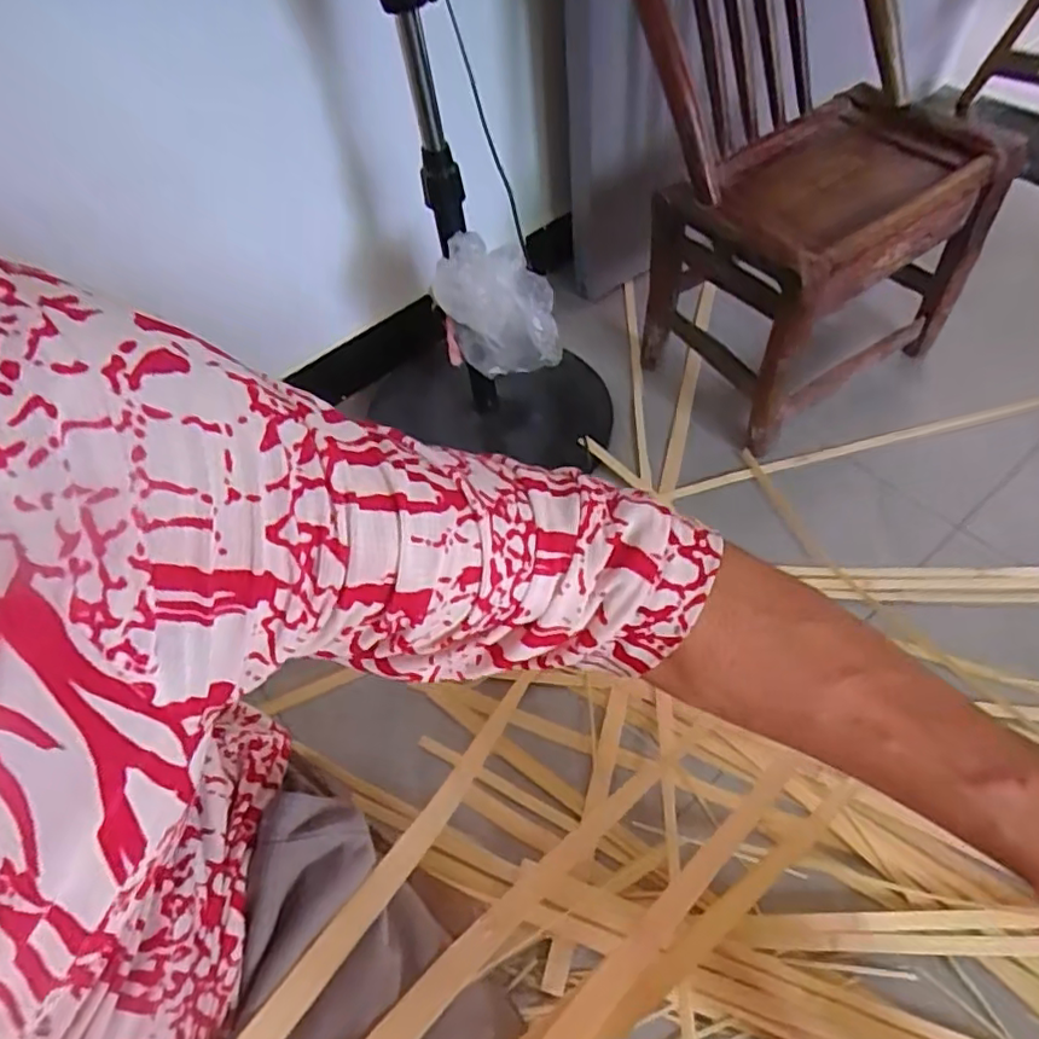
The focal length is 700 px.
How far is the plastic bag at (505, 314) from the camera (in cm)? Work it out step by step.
Edge pixels: (479, 235), (479, 372)
Actual span ≈ 17.4 cm
Apparent span = 372 - 235 = 137 px
Distance from the camera = focal length · actual span / apparent span = 700 · 17.4 / 137 = 88.9 cm
